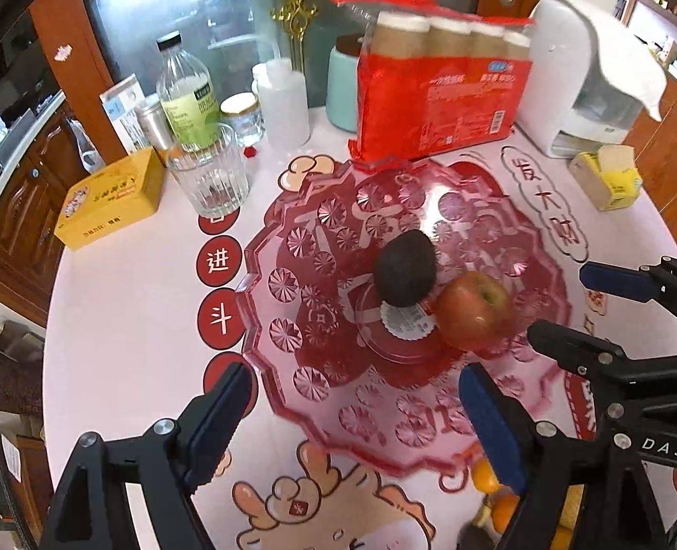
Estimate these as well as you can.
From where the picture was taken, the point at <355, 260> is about 11 inches away.
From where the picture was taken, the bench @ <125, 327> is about 11 inches away.
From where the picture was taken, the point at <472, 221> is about 11 inches away.
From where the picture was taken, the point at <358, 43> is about 12 inches away.
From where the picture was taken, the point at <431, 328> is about 10 inches away.
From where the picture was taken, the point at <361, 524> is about 7 inches away.
